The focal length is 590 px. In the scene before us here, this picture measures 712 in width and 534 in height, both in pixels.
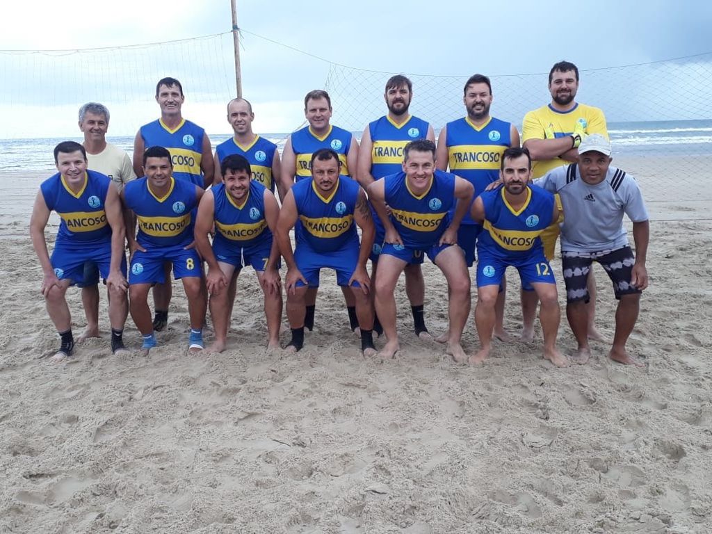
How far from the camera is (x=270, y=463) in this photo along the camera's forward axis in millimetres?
2742

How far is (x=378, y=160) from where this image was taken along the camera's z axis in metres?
4.27

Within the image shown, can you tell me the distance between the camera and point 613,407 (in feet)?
10.5

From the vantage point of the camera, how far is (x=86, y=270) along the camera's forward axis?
4.17 m

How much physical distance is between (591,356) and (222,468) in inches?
98.3

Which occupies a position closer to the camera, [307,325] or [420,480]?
[420,480]

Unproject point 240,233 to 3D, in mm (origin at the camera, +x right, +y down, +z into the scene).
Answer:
(-800, -230, 4113)

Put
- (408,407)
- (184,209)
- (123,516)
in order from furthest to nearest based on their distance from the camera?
1. (184,209)
2. (408,407)
3. (123,516)

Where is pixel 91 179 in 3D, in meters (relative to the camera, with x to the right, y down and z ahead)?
(-1.80, -0.60, 4.04)

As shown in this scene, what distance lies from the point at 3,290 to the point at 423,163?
421 cm

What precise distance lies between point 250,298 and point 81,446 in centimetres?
263

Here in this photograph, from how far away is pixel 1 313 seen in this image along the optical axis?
4930mm

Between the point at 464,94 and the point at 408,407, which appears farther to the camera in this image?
the point at 464,94

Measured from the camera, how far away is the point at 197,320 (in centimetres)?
419

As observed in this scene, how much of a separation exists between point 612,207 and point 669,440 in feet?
4.89

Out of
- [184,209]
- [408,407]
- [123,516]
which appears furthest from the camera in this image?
[184,209]

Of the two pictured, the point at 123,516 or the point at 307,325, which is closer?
the point at 123,516

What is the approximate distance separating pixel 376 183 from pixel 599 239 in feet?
4.89

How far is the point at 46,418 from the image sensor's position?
319 centimetres

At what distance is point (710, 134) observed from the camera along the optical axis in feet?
80.8

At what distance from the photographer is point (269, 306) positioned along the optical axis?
164 inches

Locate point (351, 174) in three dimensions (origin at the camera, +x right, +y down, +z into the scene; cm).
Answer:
(-3, -68, 435)

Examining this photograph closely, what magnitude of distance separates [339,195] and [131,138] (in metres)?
34.5
